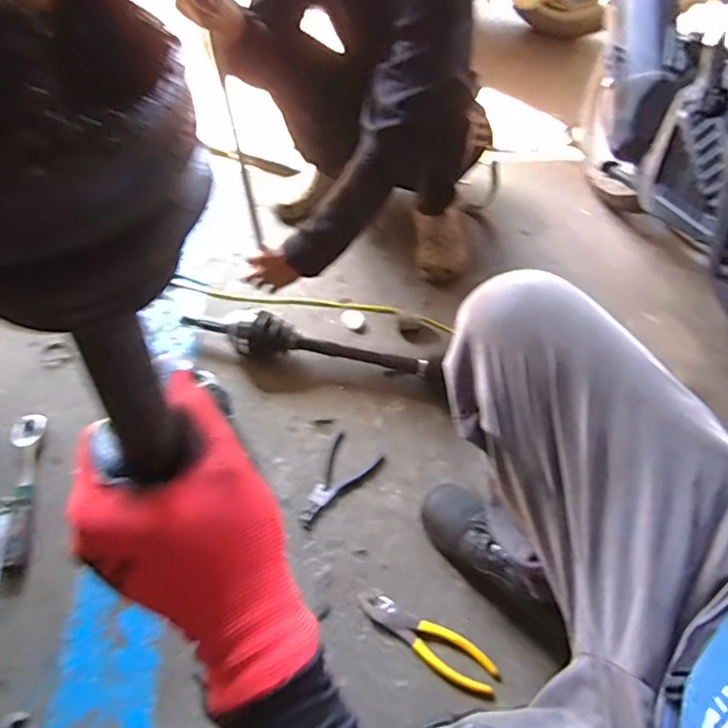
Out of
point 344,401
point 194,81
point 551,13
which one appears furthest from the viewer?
point 551,13

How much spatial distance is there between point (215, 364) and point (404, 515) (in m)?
0.444

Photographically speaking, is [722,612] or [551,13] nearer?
[722,612]

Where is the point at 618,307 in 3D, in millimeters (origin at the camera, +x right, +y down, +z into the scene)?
(525, -117, 1114)

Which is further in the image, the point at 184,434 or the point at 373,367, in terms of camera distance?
the point at 373,367

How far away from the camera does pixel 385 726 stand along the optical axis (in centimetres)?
67.8

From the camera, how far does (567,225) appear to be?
123.4 centimetres

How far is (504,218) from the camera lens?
124.2 cm

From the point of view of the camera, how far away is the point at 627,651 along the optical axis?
1.305ft

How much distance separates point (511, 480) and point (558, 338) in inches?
5.66

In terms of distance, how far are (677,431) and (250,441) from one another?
0.643m

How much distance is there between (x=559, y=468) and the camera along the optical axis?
0.468 meters

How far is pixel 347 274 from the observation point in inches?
45.71

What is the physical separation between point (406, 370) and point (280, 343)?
0.227 m

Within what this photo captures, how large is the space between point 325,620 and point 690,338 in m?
0.830

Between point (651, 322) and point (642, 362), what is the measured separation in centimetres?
66.4

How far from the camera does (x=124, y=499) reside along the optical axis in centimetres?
23.0

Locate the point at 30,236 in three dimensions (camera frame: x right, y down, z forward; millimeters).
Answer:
(-68, -26, 110)

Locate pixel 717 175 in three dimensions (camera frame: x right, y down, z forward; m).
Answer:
(0.528, -0.282, 0.807)

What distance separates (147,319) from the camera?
106.0cm

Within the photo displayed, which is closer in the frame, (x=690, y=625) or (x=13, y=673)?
(x=690, y=625)

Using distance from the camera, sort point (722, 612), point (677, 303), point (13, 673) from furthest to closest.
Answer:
1. point (677, 303)
2. point (13, 673)
3. point (722, 612)

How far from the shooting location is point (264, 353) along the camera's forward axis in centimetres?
95.0
